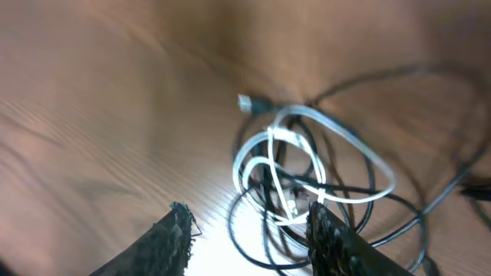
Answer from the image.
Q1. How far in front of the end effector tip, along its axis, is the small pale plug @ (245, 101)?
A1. 20.4 cm.

